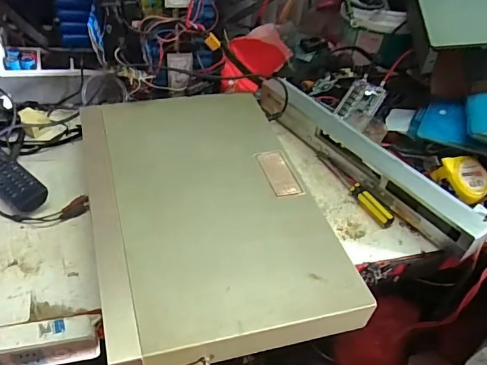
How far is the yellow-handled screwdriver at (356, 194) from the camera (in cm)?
61.1
